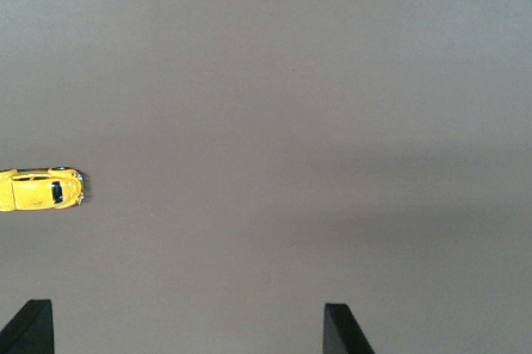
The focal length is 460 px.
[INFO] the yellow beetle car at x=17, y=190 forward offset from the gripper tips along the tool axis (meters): 0.35
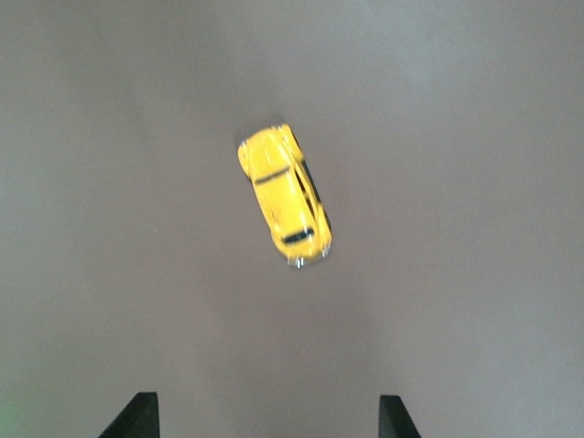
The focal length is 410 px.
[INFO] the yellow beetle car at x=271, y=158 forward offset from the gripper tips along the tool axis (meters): 0.15
